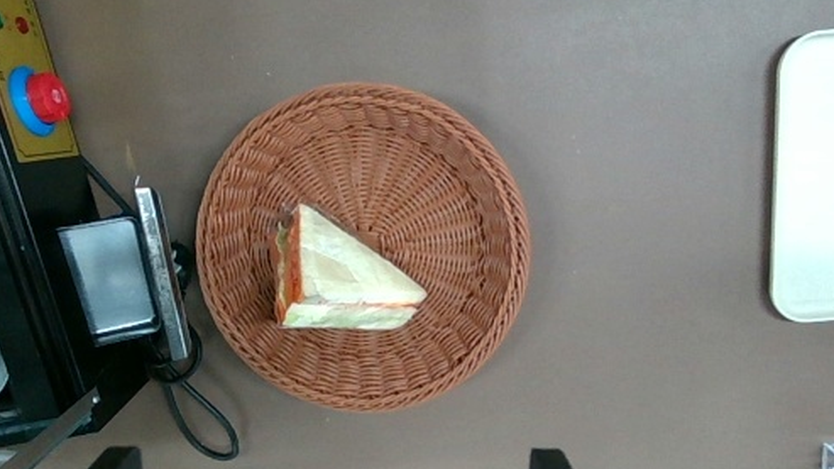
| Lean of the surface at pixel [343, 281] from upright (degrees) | 24 |
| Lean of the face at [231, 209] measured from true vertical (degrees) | 33 |
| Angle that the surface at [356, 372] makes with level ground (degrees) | 50 |
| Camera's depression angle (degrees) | 79 |
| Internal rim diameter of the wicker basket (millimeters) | 274 |
